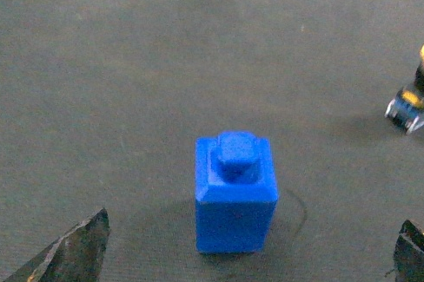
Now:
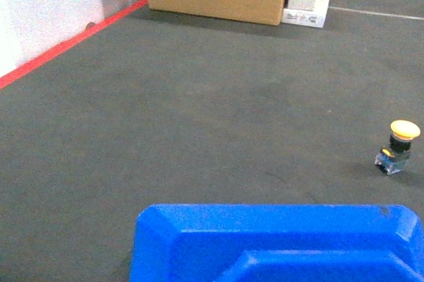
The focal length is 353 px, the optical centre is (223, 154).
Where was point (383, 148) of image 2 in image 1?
[405, 91]
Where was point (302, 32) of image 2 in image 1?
out of view
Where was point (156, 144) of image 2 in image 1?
[12, 120]
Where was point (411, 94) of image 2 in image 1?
out of view
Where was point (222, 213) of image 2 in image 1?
moved
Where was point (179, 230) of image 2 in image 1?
moved
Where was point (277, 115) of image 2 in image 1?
[222, 43]
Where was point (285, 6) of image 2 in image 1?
out of view
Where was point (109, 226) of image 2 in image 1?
out of view
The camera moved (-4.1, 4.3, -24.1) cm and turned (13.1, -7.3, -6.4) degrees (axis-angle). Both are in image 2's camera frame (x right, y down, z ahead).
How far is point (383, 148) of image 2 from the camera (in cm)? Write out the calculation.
In image 1: (405, 91)
Lens distortion: small
With the camera's turn undone = (405, 91) rotated by (-13.1, 7.3, 6.4) degrees = (466, 195)
Disparity in x = 466 - 383 = 83 px
Pixels from centre = 466 - 223 = 243 px
Depth = (focal length * move right - pixels from centre * move ahead) / disparity = (353 * (-4.1) - 243 * (-24.1)) / 83 = (-1447.3 - (-5856.3)) / 83 = 4409 / 83 = 53.1 cm
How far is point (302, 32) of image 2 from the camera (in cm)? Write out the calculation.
In image 1: out of view, so can't triangulate
Depth by eye ≈ 113.6 cm
